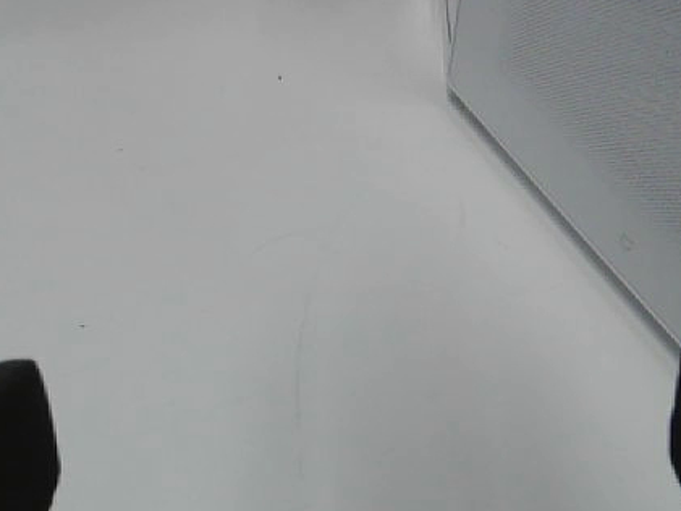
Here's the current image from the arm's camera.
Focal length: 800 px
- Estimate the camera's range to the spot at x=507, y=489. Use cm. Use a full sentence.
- The estimated depth of the spot at x=507, y=489 from the camera is 37.2 cm.
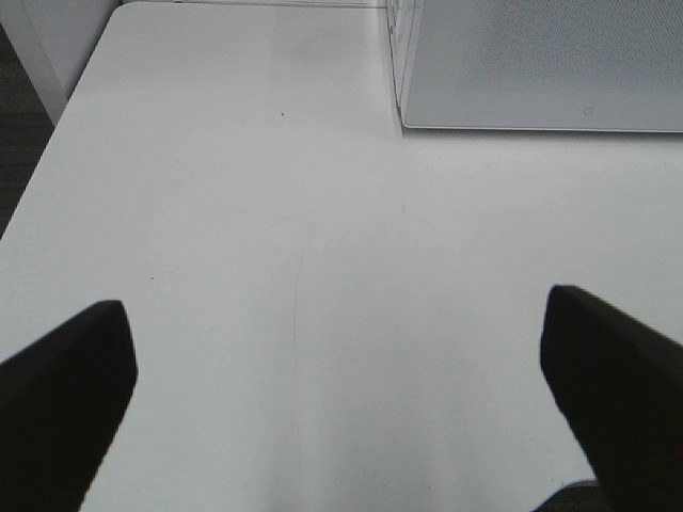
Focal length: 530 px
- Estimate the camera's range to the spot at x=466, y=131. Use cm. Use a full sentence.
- The estimated depth of the spot at x=466, y=131 from the camera is 55.2 cm.
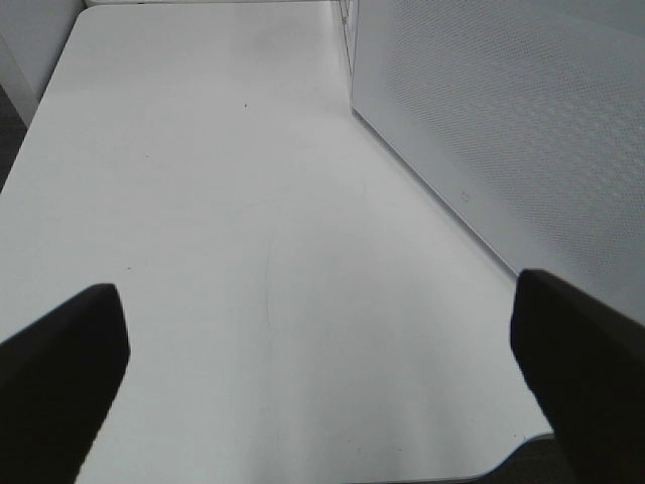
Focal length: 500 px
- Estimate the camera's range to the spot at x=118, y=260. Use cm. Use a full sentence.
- The estimated depth of the spot at x=118, y=260 from the camera is 43.6 cm.
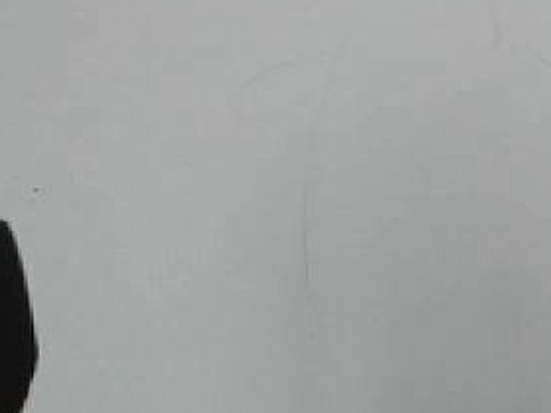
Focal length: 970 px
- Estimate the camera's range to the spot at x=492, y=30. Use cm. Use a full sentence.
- The estimated depth of the spot at x=492, y=30 from the camera is 46.7 cm.
